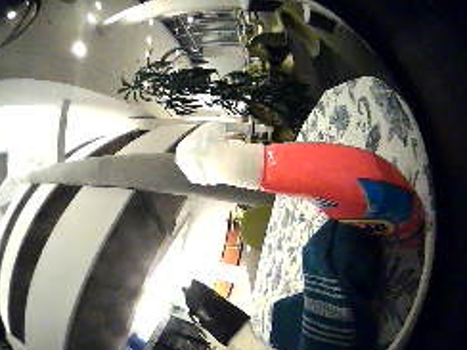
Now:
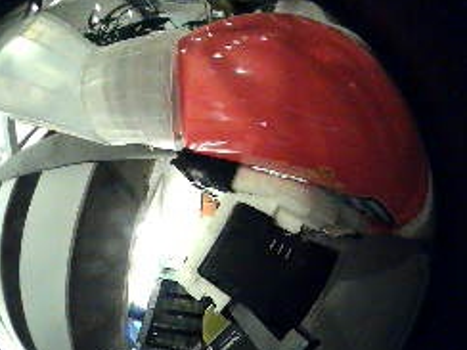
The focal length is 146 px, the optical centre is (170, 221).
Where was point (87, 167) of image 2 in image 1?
[125, 193]
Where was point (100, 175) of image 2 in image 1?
[135, 203]
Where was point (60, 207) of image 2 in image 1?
[92, 222]
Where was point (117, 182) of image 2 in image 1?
[148, 213]
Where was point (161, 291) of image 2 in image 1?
[167, 328]
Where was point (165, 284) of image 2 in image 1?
[173, 322]
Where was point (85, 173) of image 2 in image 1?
[122, 197]
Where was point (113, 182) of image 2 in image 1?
[145, 212]
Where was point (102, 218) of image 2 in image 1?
[128, 242]
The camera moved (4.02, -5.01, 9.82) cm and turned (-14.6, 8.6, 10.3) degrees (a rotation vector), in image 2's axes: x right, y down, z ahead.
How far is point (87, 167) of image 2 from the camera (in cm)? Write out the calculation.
Same point in image 1: (125, 193)
Lens distortion: too large to triangulate
Estimated depth ≈ 182.8 cm
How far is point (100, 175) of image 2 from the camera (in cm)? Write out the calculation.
Same point in image 1: (135, 203)
Lens distortion: too large to triangulate
Estimated depth ≈ 194.1 cm
